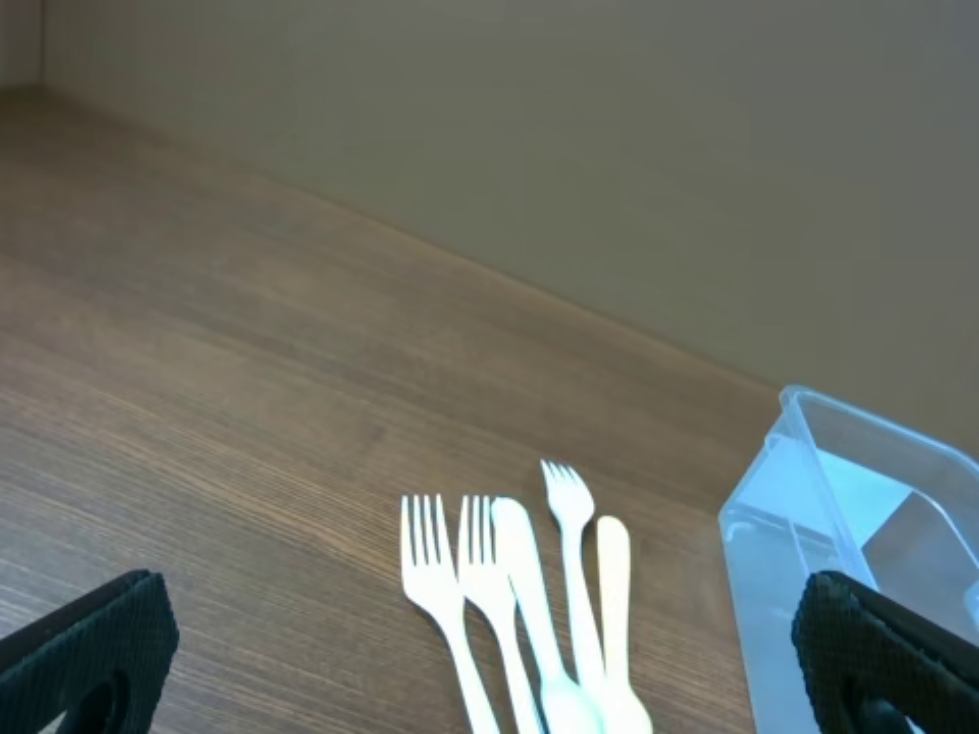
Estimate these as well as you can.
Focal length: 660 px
How should I move, left or right, to get my gripper in line with the white fork at [433, 590]?
left

Along the approach vector, what's the offset from the TCP to the white utensil handle at [614, 539]? (Unit: inches)
9

Camera distance of the white fork at [433, 590]? (Unit: inches)
12

hmm, the white utensil handle at [614, 539]... left of my hand or right?
right

